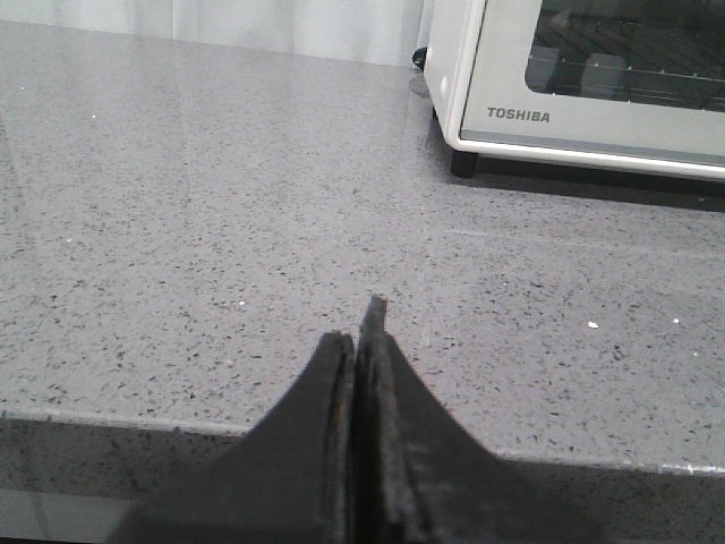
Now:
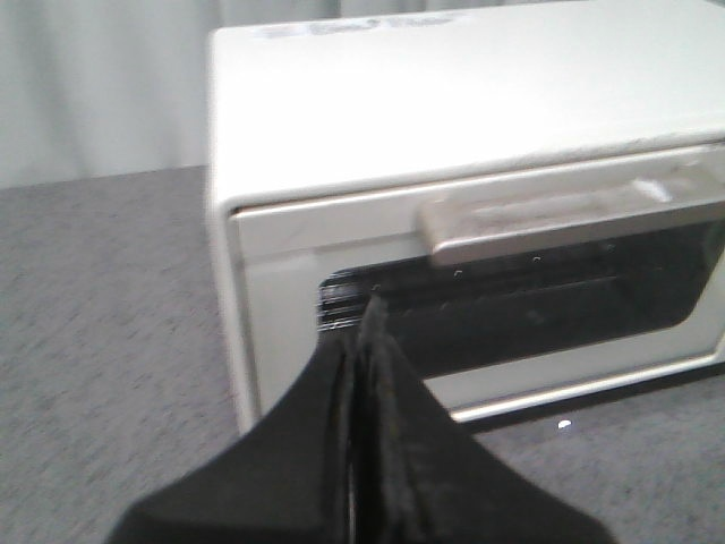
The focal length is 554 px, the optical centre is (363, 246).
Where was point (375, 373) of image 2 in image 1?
on the gripper
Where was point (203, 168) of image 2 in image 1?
[384, 66]
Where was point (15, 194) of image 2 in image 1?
[236, 49]
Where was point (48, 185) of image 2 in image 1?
[261, 51]
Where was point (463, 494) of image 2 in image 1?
on the gripper
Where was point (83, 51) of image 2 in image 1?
out of view
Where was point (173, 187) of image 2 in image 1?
[360, 69]
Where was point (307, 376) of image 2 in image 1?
on the gripper
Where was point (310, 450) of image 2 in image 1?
on the gripper
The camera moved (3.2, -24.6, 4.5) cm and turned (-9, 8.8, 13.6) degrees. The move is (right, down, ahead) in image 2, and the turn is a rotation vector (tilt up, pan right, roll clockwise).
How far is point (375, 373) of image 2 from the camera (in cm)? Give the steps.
In image 1: it moves with the camera, so can't triangulate
Estimated depth ≈ 9.8 cm
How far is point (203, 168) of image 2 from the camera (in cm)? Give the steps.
In image 1: (384, 66)
Lens distortion: small
With the camera's turn undone = (384, 66) rotated by (9, -8.8, -13.6) degrees = (240, -28)
Disparity in y = -28 − 168 = -196 px
Pixels from centre = -28 − 246 = -274 px
Depth = (focal length × move down − pixels from centre × move ahead) ÷ disparity = (554 × (-24.6) − (-274) × 4.5) ÷ (-196) = (-13628.4 − (-1233)) ÷ (-196) = -12395.4 ÷ (-196) = 63.2 cm
